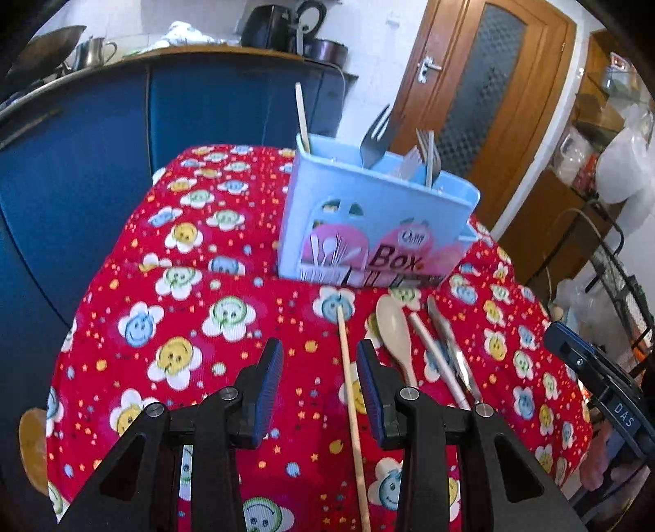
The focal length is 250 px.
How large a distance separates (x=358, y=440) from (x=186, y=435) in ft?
0.367

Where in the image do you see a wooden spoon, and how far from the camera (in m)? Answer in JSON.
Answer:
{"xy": [393, 327], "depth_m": 0.193}

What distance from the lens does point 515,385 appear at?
0.183m

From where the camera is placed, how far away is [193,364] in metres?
0.149

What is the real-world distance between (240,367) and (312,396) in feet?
0.170

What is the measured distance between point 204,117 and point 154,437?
28.69 inches

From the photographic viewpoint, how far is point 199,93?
455 mm

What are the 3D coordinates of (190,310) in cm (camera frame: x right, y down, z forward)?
(-10.2, 2.3, 17.6)

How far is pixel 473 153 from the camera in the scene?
1.129m

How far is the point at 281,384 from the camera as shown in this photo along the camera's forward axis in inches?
6.16

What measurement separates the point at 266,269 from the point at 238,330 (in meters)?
0.083

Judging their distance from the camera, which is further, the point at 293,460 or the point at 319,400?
the point at 319,400

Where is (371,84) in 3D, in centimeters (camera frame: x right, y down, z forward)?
(29.2, -114.5, 112.7)

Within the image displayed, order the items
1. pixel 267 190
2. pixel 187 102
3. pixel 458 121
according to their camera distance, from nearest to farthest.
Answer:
pixel 267 190
pixel 187 102
pixel 458 121

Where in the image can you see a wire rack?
(614, 278)

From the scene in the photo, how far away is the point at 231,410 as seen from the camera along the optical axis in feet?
0.230

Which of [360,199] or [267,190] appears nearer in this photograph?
[360,199]

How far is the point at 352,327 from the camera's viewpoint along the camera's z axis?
198 mm

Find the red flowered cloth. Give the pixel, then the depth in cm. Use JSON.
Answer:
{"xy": [205, 327], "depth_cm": 17.0}

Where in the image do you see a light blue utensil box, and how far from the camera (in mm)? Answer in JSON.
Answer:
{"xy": [369, 221], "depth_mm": 181}

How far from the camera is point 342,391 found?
16.2 centimetres

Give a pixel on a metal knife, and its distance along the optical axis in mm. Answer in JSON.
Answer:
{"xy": [450, 348], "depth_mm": 198}

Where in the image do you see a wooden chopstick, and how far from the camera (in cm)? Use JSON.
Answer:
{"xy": [348, 381], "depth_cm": 16.4}
